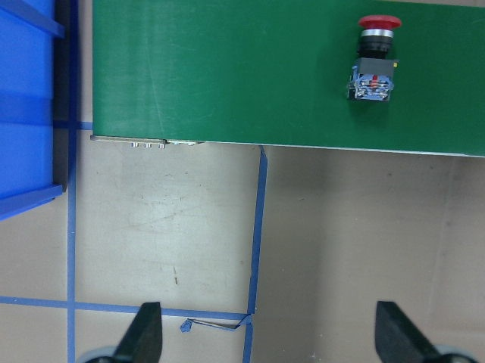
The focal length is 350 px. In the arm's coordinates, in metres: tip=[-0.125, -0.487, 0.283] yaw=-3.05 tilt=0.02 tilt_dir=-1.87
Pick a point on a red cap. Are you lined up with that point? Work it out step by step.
Red cap: pixel (371, 22)
Spot straight below the gripper: (254, 206)
Offset right in the image: about 0.111 m
Offset up in the image: about 0.192 m
Image right, in the arm's axes = (cos(yaw), sin(yaw)) = (cos(-3.05), sin(-3.05)) = (-0.996, -0.091)
Image up, in the arm's axes = (-sin(yaw), cos(yaw)) = (0.091, -0.996)
Move = offset right * image right + offset up * image up = 0.111 * (-0.996, -0.091) + 0.192 * (0.091, -0.996) = (-0.093, -0.201) m
Target = tip + move = (-0.125, -0.487) + (-0.093, -0.201) = (-0.218, -0.688) m
Distance to move = sqrt((-0.093)^2 + (-0.201)^2) = 0.221 m
Lined up (within 0.02 m)? 0.221 >= 0.02, so no
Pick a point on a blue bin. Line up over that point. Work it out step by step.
Blue bin: pixel (29, 28)
Spot straight below the gripper: (254, 206)
Offset right in the image: about -0.231 m
Offset up in the image: about 0.202 m
Image right, in the arm's axes = (cos(yaw), sin(yaw)) = (cos(-3.05), sin(-3.05)) = (-0.996, -0.091)
Image up, in the arm's axes = (-sin(yaw), cos(yaw)) = (0.091, -0.996)
Move = offset right * image right + offset up * image up = -0.231 * (-0.996, -0.091) + 0.202 * (0.091, -0.996) = (0.248, -0.180) m
Target = tip + move = (-0.125, -0.487) + (0.248, -0.180) = (0.123, -0.667) m
Distance to move = sqrt(0.248^2 + (-0.180)^2) = 0.306 m
Lined up before the move (within 0.02 m)? 0.306 >= 0.02, so no
